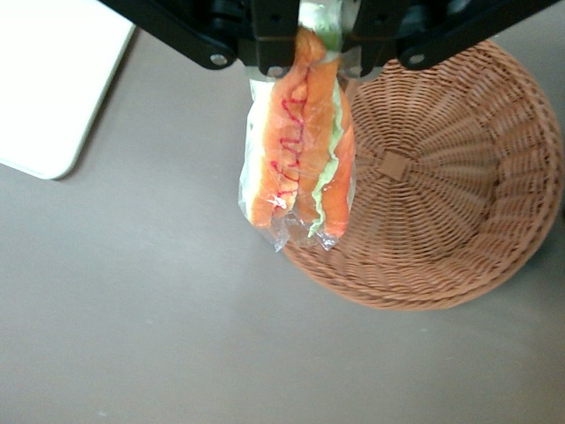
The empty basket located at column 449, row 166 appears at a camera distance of 14.2 inches.
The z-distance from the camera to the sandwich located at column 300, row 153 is 5.3 inches.
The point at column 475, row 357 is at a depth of 13.5 inches.
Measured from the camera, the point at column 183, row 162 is 16.4 inches away.
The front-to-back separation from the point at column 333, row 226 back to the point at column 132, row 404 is 7.7 inches.
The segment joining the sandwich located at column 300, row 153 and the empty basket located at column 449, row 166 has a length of 11.1 inches.
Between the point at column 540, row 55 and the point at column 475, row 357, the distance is 13.3 inches.
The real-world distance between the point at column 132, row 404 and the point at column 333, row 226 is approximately 13.6 inches.
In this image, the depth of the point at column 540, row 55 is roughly 15.1 inches.
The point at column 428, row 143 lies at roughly 14.4 inches from the camera.
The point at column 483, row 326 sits 13.6 inches from the camera.
